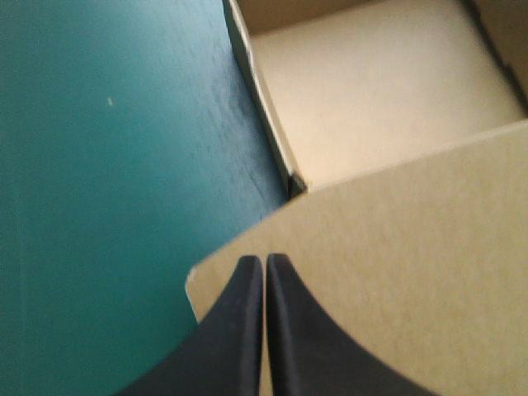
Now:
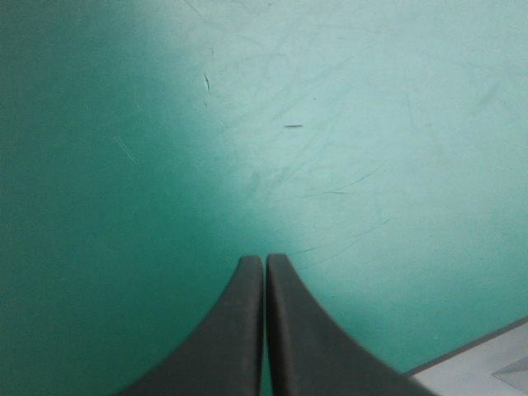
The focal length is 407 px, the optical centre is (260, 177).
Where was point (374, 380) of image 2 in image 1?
on the gripper
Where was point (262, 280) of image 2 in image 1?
on the gripper
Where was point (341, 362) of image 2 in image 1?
on the gripper
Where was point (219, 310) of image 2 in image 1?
on the gripper
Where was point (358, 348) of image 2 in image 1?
on the gripper
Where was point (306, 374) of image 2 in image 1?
on the gripper
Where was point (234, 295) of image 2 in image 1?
on the gripper
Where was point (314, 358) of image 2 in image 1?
on the gripper
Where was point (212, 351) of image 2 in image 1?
on the gripper
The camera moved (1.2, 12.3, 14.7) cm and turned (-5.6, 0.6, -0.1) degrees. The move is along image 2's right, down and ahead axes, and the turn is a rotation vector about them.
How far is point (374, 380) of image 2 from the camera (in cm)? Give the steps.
Match in image 1: it moves with the camera, so can't triangulate
Depth ≈ 6.1 cm
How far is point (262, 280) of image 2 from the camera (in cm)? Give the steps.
Match in image 1: it moves with the camera, so can't triangulate
Depth ≈ 10.0 cm
